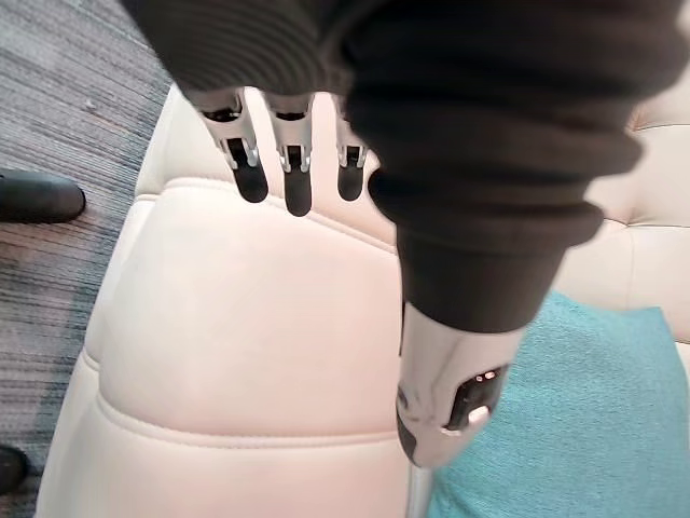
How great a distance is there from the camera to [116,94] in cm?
52.9

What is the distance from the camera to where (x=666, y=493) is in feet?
1.073

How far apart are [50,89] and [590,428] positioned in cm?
80.9

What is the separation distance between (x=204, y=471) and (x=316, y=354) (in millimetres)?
114

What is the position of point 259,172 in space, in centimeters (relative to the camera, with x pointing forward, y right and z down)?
(16.1, -4.6, -4.6)

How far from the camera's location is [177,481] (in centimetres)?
23.8

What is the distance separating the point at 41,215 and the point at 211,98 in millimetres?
543

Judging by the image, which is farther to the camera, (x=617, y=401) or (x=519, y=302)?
(x=617, y=401)

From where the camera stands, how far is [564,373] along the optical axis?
0.315 meters

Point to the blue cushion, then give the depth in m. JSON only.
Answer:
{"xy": [582, 422], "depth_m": 0.309}

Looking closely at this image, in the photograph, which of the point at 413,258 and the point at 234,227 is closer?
the point at 413,258

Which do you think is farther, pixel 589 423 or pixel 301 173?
pixel 589 423

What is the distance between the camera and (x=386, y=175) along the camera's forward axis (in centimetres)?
6.1

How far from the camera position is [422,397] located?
0.255 ft

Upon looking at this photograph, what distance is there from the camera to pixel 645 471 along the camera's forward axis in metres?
0.320

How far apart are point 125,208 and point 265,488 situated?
495 millimetres

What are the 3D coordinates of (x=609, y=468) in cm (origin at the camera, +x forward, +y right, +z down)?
(30.7, 24.1, 19.1)

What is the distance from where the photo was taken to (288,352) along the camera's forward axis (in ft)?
0.869
